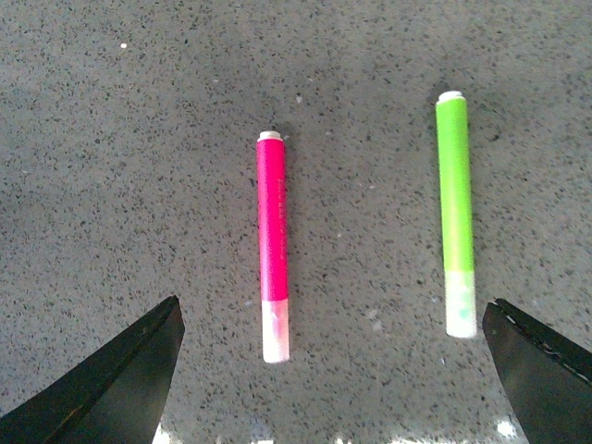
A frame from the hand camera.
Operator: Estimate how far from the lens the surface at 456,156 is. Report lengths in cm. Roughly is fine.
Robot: 19 centimeters
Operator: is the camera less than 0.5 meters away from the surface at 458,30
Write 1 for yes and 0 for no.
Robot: 1
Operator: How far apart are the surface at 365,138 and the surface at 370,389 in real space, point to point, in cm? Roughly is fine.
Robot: 14 centimeters
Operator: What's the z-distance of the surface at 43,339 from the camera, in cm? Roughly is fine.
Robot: 24 centimeters
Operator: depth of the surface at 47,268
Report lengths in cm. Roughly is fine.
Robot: 24 centimeters
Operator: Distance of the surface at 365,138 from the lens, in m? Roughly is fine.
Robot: 0.21 meters
